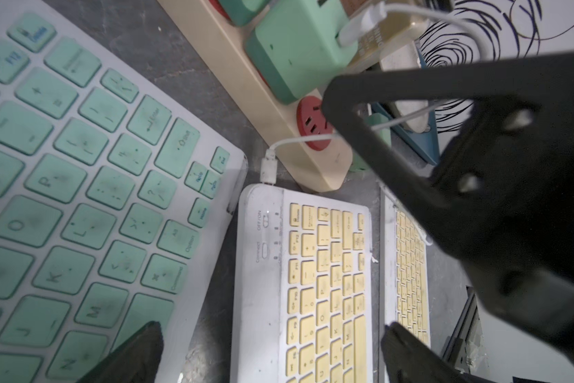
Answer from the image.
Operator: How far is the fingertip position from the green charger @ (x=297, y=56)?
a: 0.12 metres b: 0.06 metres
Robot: a
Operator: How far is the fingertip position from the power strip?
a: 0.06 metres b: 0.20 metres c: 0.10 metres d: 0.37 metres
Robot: c
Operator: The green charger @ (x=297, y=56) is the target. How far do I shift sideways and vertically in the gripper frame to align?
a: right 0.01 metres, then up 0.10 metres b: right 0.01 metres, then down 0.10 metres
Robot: a
